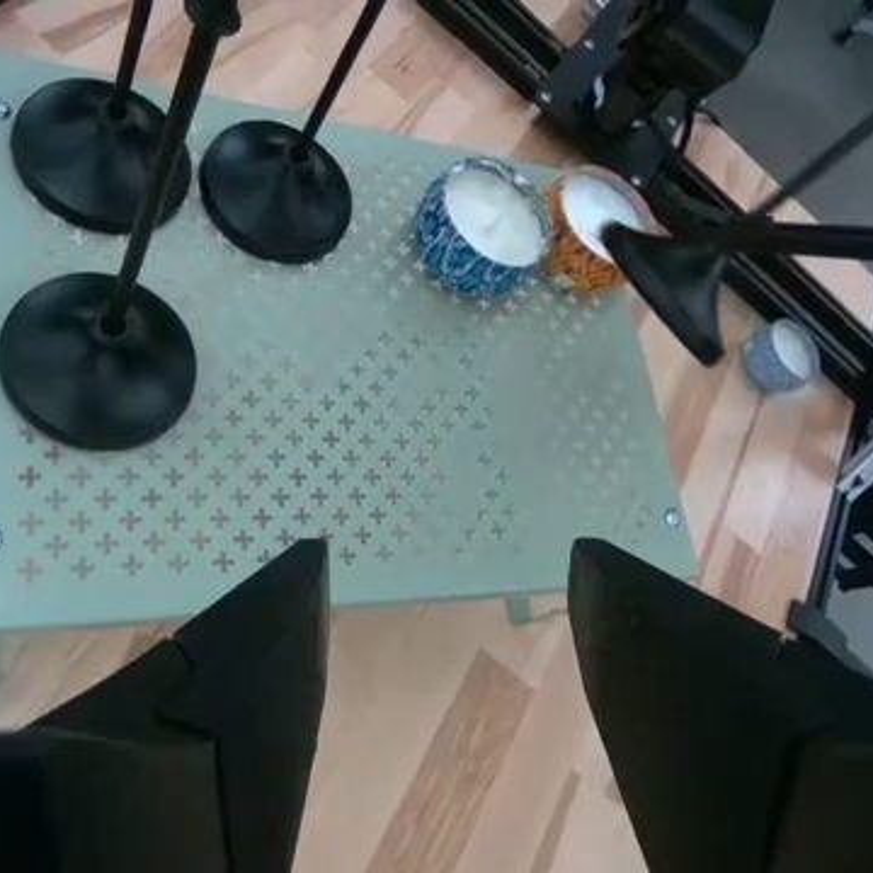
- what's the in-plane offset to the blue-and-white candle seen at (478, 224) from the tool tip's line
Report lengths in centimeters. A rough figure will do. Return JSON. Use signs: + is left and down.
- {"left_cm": -3, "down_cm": -3}
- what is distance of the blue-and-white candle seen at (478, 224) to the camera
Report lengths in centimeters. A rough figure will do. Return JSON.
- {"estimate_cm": 36}
